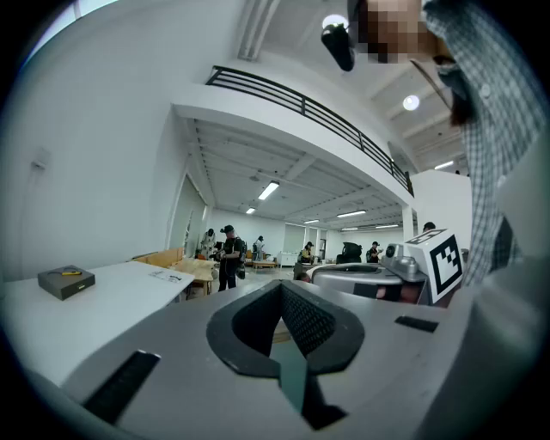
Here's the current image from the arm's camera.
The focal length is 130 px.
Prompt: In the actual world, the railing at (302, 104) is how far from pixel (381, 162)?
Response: Best guess: 2.6 metres.

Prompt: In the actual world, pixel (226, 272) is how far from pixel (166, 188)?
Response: Best guess: 1.8 metres.

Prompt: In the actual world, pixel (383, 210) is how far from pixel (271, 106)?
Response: Best guess: 4.9 metres.

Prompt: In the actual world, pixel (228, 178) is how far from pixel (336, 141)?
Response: Best guess: 2.7 metres.

